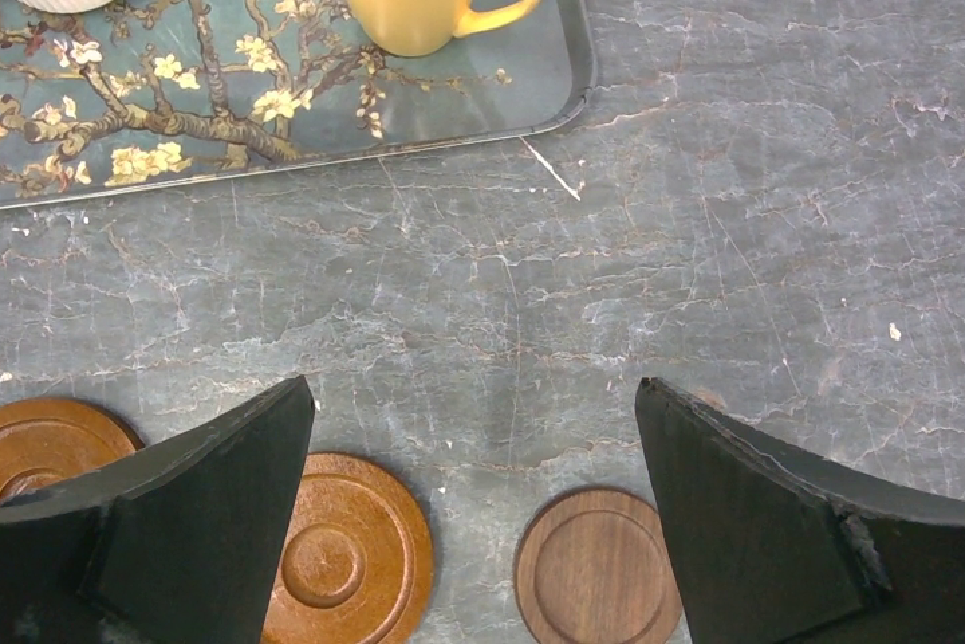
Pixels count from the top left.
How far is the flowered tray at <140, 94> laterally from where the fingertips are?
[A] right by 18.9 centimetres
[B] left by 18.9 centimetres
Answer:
B
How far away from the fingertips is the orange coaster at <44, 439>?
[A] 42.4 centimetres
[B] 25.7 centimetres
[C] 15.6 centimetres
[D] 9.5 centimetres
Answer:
B
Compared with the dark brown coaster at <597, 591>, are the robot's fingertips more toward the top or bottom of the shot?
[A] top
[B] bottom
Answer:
A
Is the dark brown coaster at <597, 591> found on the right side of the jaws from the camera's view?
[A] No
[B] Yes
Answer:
B
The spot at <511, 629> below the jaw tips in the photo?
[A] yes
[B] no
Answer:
A
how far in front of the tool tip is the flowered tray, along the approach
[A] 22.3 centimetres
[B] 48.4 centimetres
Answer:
A
